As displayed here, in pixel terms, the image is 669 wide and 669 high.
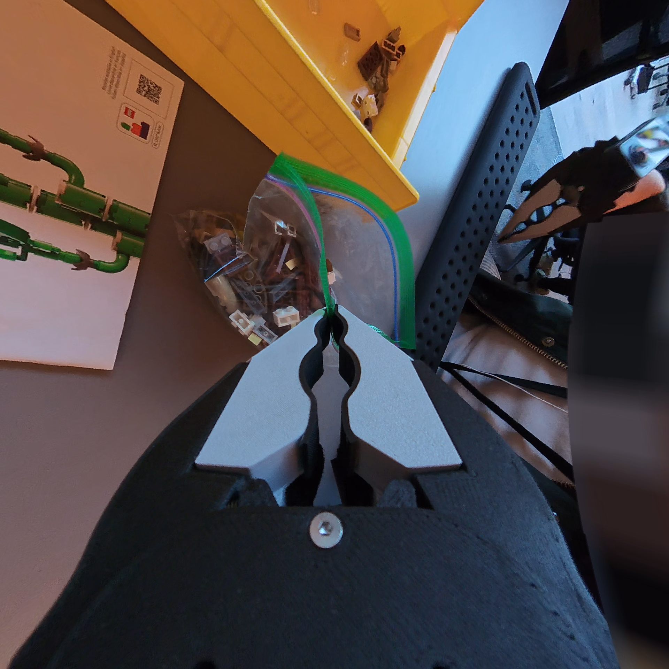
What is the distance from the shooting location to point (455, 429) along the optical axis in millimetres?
72

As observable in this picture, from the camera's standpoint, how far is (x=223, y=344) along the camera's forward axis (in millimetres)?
231

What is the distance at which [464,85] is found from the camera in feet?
1.16

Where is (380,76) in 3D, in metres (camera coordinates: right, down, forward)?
(0.045, -0.251, 0.274)

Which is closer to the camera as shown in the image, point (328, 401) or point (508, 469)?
point (508, 469)

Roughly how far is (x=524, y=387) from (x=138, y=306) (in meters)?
0.40

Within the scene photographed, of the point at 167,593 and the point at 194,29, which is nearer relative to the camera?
the point at 167,593

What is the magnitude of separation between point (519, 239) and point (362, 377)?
475mm

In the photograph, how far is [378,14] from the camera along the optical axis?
10.40 inches

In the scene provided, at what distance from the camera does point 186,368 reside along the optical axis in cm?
21.7

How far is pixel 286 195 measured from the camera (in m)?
0.16

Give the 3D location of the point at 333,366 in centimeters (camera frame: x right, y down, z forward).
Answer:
(-0.1, 3.4, 30.2)

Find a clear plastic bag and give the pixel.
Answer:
(282, 260)

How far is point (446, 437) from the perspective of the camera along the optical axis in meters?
0.07

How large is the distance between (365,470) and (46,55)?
256mm

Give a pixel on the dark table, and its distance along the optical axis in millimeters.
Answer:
(174, 380), 213 millimeters

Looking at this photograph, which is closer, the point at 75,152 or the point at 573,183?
the point at 75,152

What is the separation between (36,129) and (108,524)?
0.695 ft

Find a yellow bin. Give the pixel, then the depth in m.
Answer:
(253, 72), 0.155 m

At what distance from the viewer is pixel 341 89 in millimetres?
254
